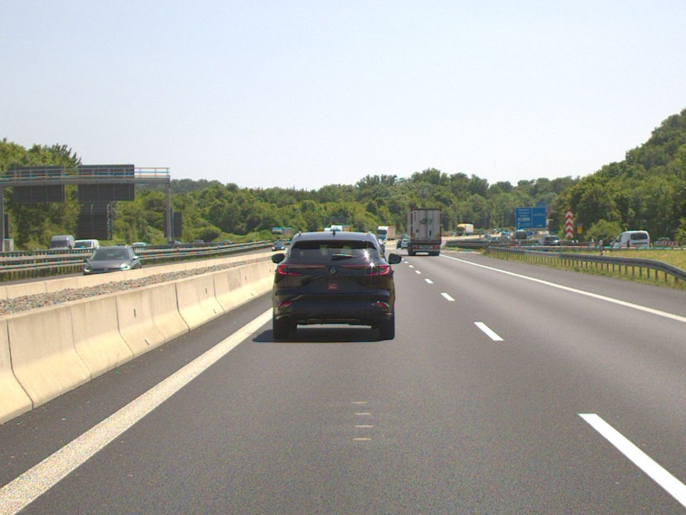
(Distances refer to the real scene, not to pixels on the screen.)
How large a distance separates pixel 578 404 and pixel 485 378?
296 cm

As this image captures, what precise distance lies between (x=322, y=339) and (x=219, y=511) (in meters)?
17.3

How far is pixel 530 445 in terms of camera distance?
14158 millimetres

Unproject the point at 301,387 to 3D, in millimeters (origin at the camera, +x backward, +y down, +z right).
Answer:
(-19170, 1281, -412)

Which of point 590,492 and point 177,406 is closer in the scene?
point 590,492

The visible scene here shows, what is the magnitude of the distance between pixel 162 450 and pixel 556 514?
4121mm

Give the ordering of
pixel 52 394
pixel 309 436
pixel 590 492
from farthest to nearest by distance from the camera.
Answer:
pixel 52 394 → pixel 309 436 → pixel 590 492

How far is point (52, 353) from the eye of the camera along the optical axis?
59.6 ft

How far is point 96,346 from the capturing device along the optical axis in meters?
20.7

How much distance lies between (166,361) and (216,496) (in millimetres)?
11841

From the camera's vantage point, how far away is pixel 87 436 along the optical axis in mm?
14775

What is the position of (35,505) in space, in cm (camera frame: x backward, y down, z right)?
(-1096, 139, -174)

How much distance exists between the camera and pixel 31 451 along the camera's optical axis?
13.5 meters

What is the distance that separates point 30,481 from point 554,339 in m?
16.7

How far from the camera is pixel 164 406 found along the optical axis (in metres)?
17.1

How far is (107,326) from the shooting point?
21.7 meters

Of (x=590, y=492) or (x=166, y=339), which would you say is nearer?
(x=590, y=492)

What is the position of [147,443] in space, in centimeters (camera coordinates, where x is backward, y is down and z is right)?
(-1422, 136, -143)

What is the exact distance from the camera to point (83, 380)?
19.0 meters

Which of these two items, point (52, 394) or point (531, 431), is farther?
point (52, 394)

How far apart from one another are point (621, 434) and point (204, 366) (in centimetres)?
831

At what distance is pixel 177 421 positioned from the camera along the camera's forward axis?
15.8 metres

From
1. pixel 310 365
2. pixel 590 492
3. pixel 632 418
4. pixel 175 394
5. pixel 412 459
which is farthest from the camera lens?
pixel 310 365
